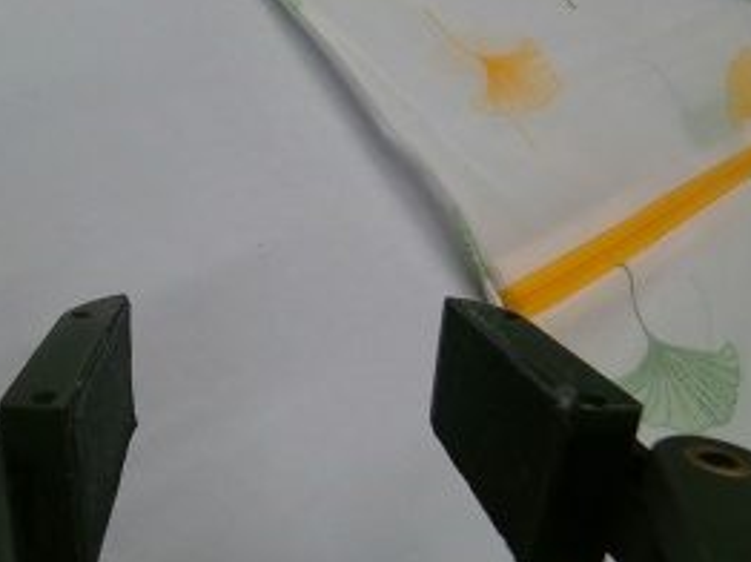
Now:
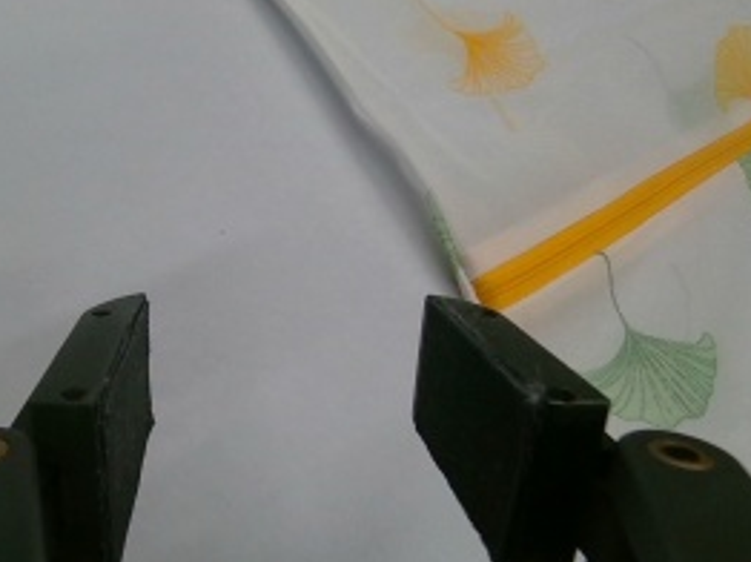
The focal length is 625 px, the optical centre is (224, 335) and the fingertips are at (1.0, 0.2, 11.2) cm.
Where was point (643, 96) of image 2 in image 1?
[658, 115]
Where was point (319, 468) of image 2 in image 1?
[338, 472]
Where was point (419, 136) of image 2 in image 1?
[444, 153]
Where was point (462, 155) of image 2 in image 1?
[486, 172]
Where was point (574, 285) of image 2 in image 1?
[597, 296]
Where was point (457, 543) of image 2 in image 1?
[477, 548]
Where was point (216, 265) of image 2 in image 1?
[238, 275]
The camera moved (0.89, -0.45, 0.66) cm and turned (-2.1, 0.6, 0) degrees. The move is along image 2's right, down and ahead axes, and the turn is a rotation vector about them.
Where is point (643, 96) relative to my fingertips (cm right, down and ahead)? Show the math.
Match in image 1: (658, 115)
Lens distortion: small
Corrected for the turn = (658, 115) rotated by (2.1, -0.6, 0) degrees = (654, 91)
Parallax in x = 654 - 643 = 11 px
Pixels from centre = 654 - 224 = 430 px
Depth = (focal length × move right - pixels from centre × move ahead) / parallax = (625 × 0.89 - 430 × 0.66) / 11 = (556.25 - 283.8) / 11 = 272.45 / 11 = 24.8 cm
Right of the camera ≈ 16.9 cm
Down from the camera ≈ -9.6 cm
From the fingertips = (right, down, depth) - fingertips = (16.9, -9.6, 24.8) - (1.0, 0.2, 11.2) = (15.9, -9.8, 13.6) cm
Would closing now pinch that exact spot? no
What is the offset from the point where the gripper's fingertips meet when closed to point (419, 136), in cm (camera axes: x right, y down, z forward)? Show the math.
Match in image 1: (444, 153)
Lens distortion: small
Corrected for the turn = (444, 153) rotated by (2.1, -0.6, 0) degrees = (439, 129)
Parallax in x = 439 - 419 = 20 px
Pixels from centre = 439 - 224 = 215 px
Depth = (focal length × move right - pixels from centre × move ahead) / parallax = (625 × 0.89 - 215 × 0.66) / 20 = (556.25 - 141.9) / 20 = 414.35 / 20 = 20.7 cm
Right of the camera = (x - centre x) × depth / focal length = (419 - 224) × 20.7 / 625 = 6.5 cm
Down from the camera = (y - centre y) × depth / focal length = (136 - 335) × 20.7 / 625 = -6.6 cm
From the fingertips = (right, down, depth) - fingertips = (6.5, -6.6, 20.7) - (1.0, 0.2, 11.2) = (5.5, -6.8, 9.5) cm
Would closing now pinch that exact spot? no
